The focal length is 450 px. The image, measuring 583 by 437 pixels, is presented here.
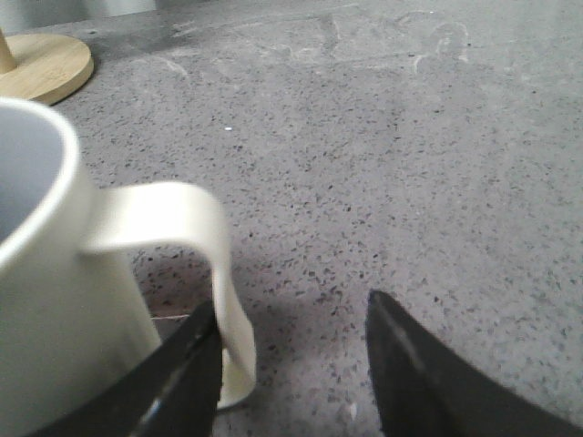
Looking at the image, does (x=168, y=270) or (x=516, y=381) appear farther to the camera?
(x=168, y=270)

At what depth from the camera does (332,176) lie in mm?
235

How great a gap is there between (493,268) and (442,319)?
0.115ft

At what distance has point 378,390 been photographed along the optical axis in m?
0.101

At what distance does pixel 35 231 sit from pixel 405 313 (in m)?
0.075

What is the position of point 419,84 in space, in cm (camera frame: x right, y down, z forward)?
(8.8, -8.3, 30.3)

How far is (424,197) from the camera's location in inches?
8.60

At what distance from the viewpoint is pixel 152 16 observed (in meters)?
0.437

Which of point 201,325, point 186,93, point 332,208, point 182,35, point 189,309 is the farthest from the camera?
point 182,35

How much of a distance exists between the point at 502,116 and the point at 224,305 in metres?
0.228

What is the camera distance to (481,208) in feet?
0.689

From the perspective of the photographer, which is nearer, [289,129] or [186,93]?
[289,129]

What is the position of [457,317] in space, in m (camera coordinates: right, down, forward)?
(0.063, 0.041, 0.167)

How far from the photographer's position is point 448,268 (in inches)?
7.28

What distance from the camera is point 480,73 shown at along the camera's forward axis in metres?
0.309

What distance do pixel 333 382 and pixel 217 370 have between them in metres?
0.062

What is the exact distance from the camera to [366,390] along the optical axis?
0.489 feet

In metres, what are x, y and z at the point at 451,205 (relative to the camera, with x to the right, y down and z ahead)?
(0.077, -0.001, 0.213)

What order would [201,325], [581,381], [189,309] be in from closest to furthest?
[201,325]
[581,381]
[189,309]

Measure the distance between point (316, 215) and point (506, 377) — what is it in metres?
0.101

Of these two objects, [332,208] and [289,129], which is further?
[289,129]

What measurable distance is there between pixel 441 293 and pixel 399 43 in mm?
244

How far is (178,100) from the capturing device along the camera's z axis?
30.6 cm
